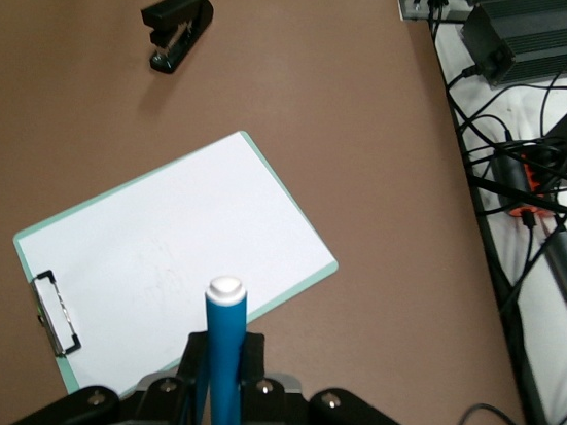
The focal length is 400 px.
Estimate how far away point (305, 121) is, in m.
0.542
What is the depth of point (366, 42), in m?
0.613
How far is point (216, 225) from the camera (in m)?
0.470
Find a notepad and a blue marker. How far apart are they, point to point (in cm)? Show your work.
Notepad: pixel (134, 254), depth ≈ 45.1 cm
Blue marker: pixel (225, 292), depth ≈ 15.0 cm
Difference in the image plane ≈ 12.7 cm
Depth difference = 45.1 - 15.0 = 30.1 cm
Straight-line distance = √(difference in the image plane² + depth difference²) = √(12.7² + 30.1²) = 32.7 cm
